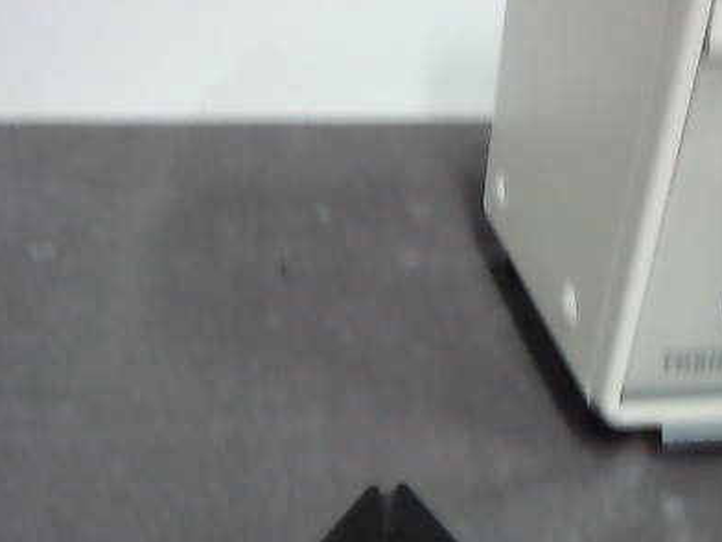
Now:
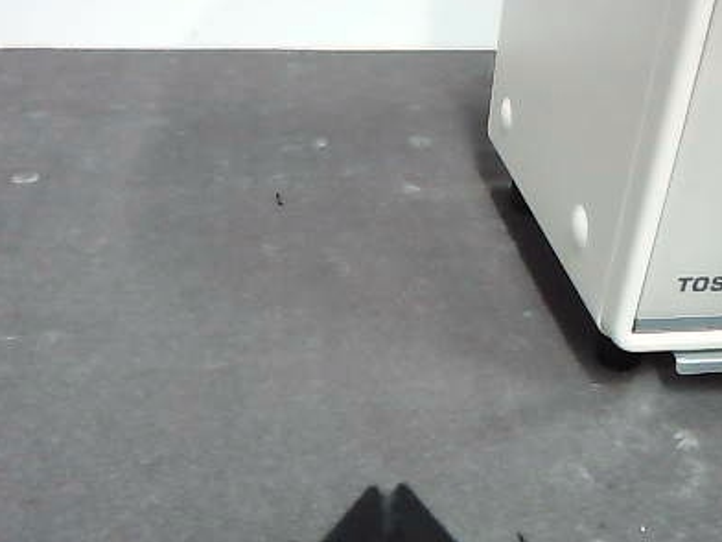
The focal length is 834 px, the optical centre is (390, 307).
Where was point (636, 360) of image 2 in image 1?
[624, 430]
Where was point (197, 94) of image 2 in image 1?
[206, 167]
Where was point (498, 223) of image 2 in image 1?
[493, 294]
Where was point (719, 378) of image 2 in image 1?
[705, 449]
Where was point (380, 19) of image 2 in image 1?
[381, 93]
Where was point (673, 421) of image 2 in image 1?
[660, 490]
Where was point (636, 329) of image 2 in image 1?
[623, 398]
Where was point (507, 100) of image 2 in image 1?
[501, 179]
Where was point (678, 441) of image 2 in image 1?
[665, 509]
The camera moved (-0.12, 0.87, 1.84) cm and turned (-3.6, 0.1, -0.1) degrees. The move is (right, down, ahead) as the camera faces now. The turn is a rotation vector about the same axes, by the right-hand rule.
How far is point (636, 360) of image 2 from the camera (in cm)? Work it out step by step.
Same point in image 1: (624, 430)
Lens distortion: small
With the camera's turn undone = (624, 430) rotated by (3.6, -0.1, 0.1) degrees = (621, 377)
Disparity in y = 377 - 360 = 17 px
Pixels from centre = 377 - 307 = 70 px
Depth = (focal length · move down - pixels from centre · move ahead) / disparity = (834 · 0.87 - 70 · 1.84) / 17 = (725.58 - 128.8) / 17 = 596.78 / 17 = 35.1 cm
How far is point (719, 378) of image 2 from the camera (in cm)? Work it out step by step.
Same point in image 1: (705, 449)
Lens distortion: small
With the camera's turn undone = (705, 449) rotated by (3.6, -0.1, 0.1) degrees = (700, 396)
Disparity in x = 700 - 719 = -19 px
Pixels from centre = 700 - 390 = 310 px
Depth = (focal length · move right - pixels from centre · move ahead) / disparity = (834 · (-0.12) - 310 · 1.84) / (-19) = (-100.08 - 570.4) / (-19) = -670.48 / (-19) = 35.3 cm
